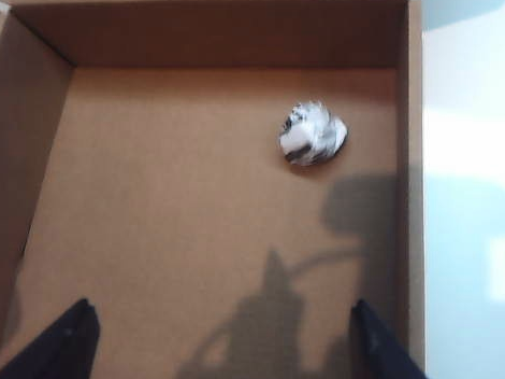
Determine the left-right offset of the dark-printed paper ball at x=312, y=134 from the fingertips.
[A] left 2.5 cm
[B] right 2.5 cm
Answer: B
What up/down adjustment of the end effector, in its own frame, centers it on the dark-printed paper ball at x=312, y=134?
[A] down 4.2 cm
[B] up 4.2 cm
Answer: A
